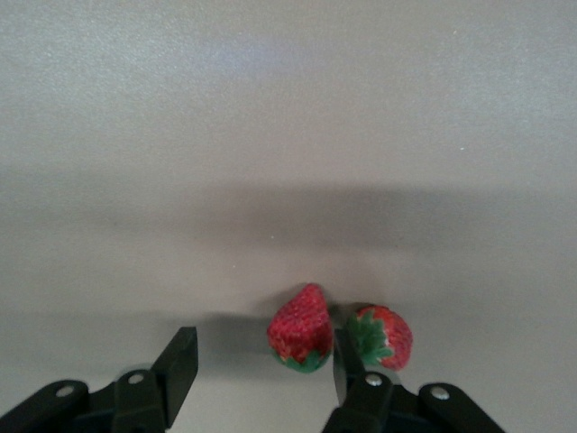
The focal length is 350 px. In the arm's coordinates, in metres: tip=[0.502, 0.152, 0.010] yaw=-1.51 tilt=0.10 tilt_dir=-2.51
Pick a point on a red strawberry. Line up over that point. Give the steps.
Red strawberry: at (299, 331)
Spot straight below the gripper: (267, 344)
Gap right in the image ≈ 0.014 m
Gap up in the image ≈ 0.011 m
Image right, in the arm's axes = (cos(yaw), sin(yaw)) = (cos(-1.51), sin(-1.51)) = (0.061, -0.998)
Image up, in the arm's axes = (-sin(yaw), cos(yaw)) = (0.998, 0.061)
Move = gap right × image right + gap up × image up = 0.014 × (0.061, -0.998) + 0.011 × (0.998, 0.061) = (0.012, -0.013) m
Goal = tip + move = (0.502, 0.152) + (0.012, -0.013) = (0.514, 0.139) m
Distance to move = √(0.012² + (-0.013)²) = 0.018 m
Lined up before moving (within 0.02 m)? 0.018 < 0.02, so yes
